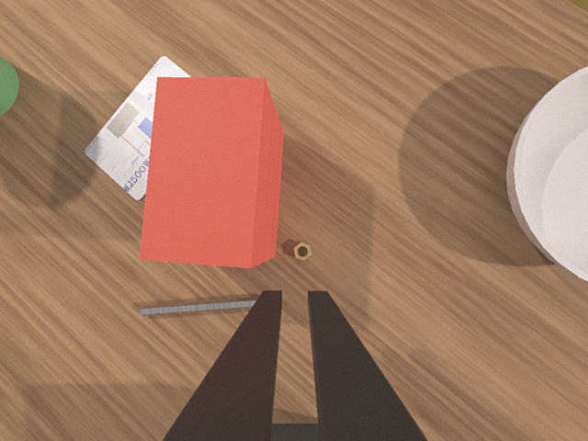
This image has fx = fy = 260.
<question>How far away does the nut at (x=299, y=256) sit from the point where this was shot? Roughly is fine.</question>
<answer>158 mm</answer>
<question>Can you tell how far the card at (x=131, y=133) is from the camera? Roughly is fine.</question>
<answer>178 mm</answer>
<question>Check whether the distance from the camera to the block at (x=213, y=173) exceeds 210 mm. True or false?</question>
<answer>false</answer>
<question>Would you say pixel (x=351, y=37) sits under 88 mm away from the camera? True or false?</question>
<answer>false</answer>
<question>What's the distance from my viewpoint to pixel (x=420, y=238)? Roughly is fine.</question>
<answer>157 mm</answer>
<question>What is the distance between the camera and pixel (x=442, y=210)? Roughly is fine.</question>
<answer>157 mm</answer>
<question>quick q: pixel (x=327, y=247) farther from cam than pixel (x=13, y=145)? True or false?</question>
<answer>false</answer>
